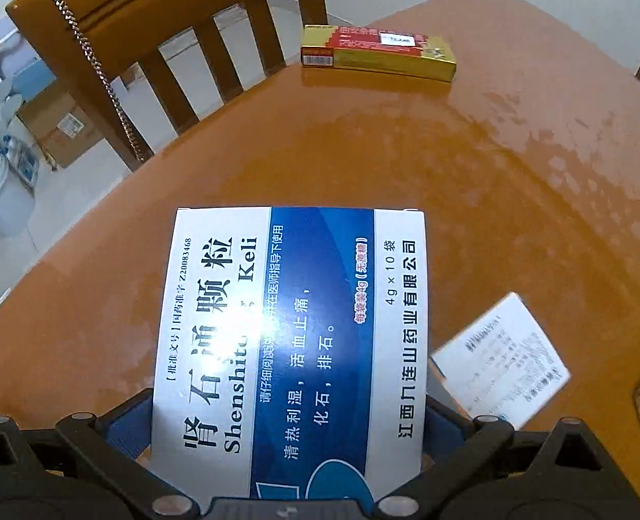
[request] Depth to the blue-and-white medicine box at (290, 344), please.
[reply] approximately 4.4 inches
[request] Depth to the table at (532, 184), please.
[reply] approximately 9.9 inches
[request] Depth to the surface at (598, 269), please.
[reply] approximately 8.7 inches
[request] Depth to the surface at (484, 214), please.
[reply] approximately 9.4 inches
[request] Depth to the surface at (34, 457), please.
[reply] approximately 2.1 inches
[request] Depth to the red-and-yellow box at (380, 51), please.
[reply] approximately 11.1 inches
